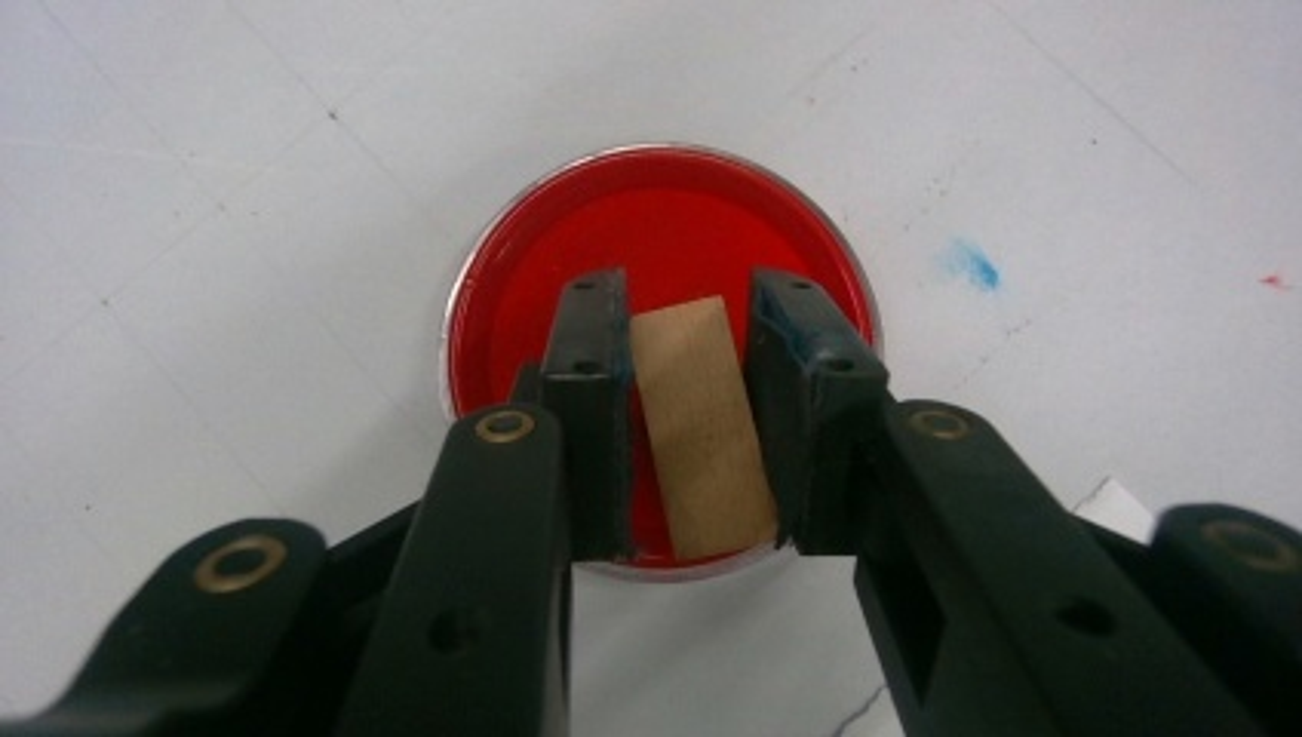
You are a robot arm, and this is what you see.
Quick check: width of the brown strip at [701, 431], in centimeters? About 1.6 cm across.
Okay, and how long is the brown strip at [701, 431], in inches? 1.5 in or so.
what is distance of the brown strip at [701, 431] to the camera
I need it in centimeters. Somewhere near 10.2 cm.
